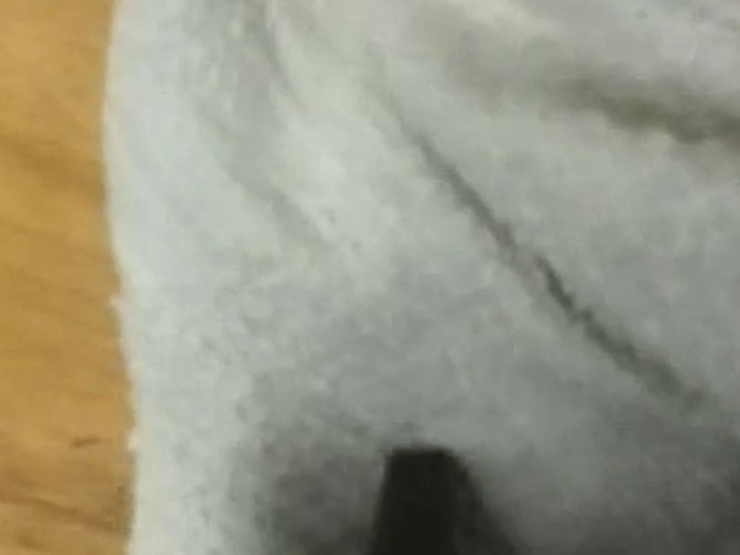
Give me the range from the camera to point (31, 255). A rough figure will do. 22 cm
Which is farther from the spot the photo was taken from, point (115, 422) or point (681, 42)? point (115, 422)
Please report the distance between the lens and point (503, 365). A rough figure will do. 15 cm
distance from camera to the greyish-white cloth at (440, 71)? A rough figure will do. 15 cm
Kindly provide the distance between point (115, 422) and the greyish-white cloth at (440, 71). A rough figure will do. 10 cm
So how far away from us is point (168, 500) in this picture? A rough figure will do. 17 cm
